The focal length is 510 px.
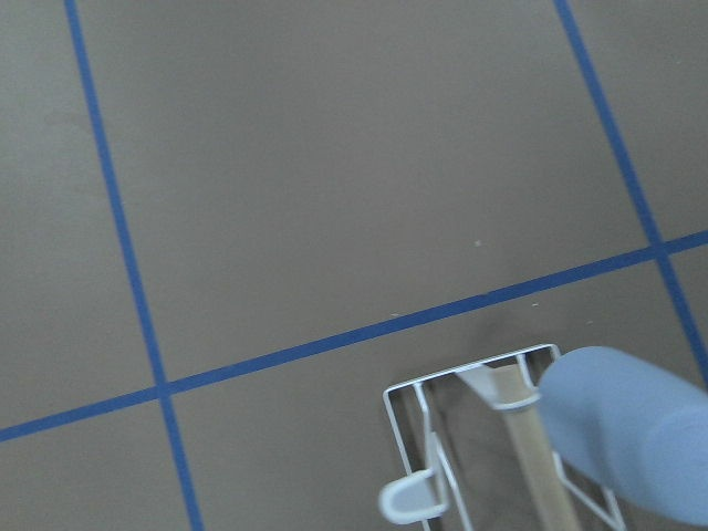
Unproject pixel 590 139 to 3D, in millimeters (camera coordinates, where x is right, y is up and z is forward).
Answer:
(184, 99, 399)

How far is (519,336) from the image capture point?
0.390 m

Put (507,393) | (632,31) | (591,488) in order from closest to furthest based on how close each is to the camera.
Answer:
(507,393)
(591,488)
(632,31)

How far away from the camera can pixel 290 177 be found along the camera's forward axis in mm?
423

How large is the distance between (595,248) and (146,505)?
406 mm

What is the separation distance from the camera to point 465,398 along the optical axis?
38.9cm

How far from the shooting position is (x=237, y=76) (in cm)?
43.7

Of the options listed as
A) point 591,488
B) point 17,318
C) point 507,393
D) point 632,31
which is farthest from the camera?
point 17,318

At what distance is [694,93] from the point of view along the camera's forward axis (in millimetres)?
394

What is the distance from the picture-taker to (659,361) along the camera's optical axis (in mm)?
377

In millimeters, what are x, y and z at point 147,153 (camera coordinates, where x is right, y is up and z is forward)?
(-177, 98, 439)

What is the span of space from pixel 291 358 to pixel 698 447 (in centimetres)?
27.2

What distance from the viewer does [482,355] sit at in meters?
0.391

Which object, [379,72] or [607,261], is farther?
[379,72]

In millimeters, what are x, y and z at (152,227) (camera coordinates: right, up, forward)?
(-170, 34, 432)

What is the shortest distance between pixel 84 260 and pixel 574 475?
0.423 m

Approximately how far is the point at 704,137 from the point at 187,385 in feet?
1.468

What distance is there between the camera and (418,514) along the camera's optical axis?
233 mm

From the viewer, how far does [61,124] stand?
1.479 feet

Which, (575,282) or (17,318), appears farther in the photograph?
(17,318)

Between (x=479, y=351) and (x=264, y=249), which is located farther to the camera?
(x=264, y=249)

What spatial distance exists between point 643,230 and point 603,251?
34 millimetres

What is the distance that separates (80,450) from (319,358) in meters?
0.213
